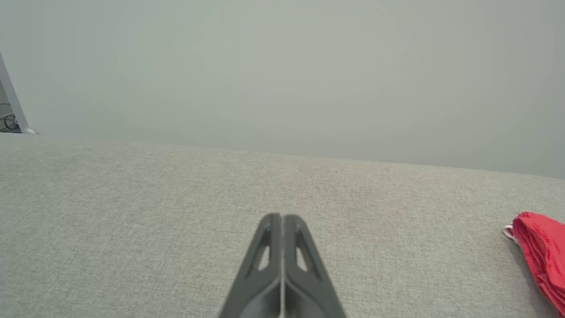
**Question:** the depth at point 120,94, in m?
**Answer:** 0.738 m.

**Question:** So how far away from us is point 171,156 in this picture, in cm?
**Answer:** 46.0 cm.

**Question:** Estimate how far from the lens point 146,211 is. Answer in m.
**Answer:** 0.339 m.

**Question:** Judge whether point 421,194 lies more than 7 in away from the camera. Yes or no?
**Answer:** Yes.

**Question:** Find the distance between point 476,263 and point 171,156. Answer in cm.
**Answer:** 36.0 cm.

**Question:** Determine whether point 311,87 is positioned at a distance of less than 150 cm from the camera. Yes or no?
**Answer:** Yes.

